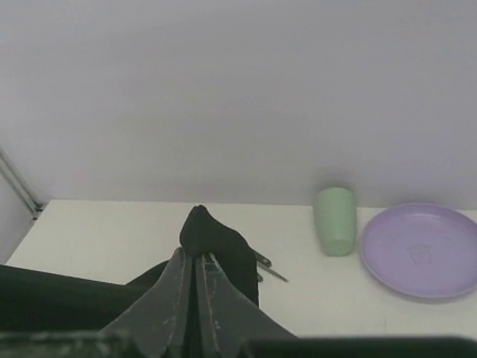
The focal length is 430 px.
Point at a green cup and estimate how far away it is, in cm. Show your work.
Pixel: (335, 202)
Edge pixels: (335, 187), (335, 256)
Apparent span = 256 - 187 = 69 px
Real span ≈ 12.5 cm
Depth = focal length * real span / apparent span = 430 * 12.5 / 69 = 77.9 cm
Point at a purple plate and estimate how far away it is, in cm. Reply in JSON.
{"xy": [429, 251], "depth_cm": 72.3}
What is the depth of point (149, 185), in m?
0.978
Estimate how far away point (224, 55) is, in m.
0.695
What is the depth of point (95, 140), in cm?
92.4
